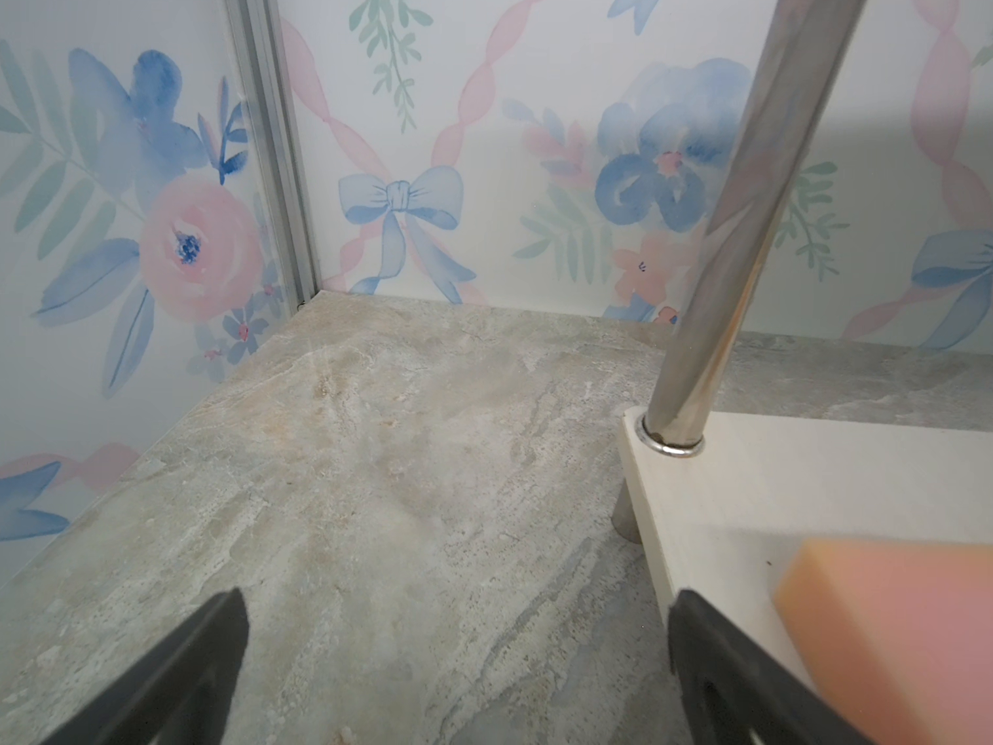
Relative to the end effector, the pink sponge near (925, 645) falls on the right.
